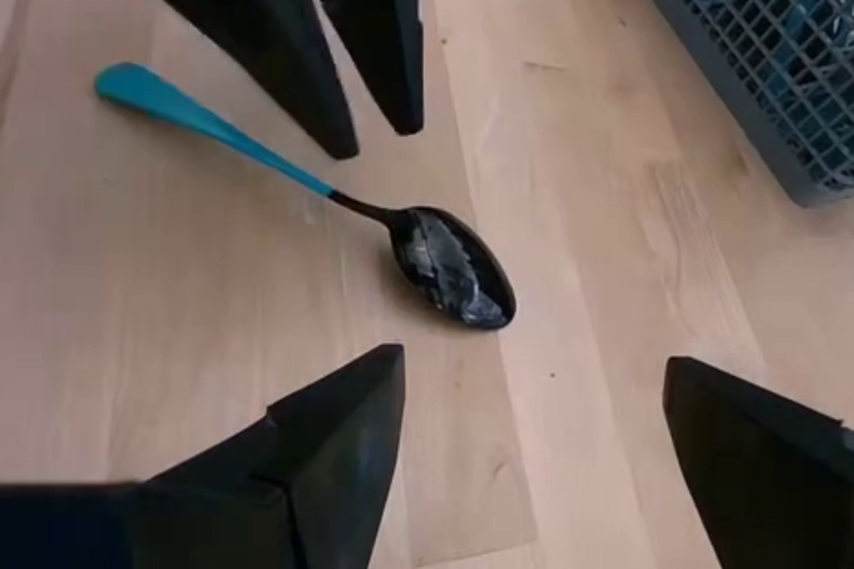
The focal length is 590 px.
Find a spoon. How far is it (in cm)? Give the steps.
Pixel: (447, 261)
Edge pixels: (131, 64), (515, 307)
Apparent span = sqrt((515 - 131)^2 + (307 - 64)^2) = 454 px
Physical span: about 19.0 cm
Distance = focal length * physical span / apparent span = 590 * 19.0 / 454 = 24.7 cm
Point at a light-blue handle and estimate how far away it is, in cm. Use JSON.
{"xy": [130, 86], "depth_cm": 23.9}
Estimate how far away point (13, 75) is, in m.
0.233
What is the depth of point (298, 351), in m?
0.219
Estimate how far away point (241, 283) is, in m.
0.224
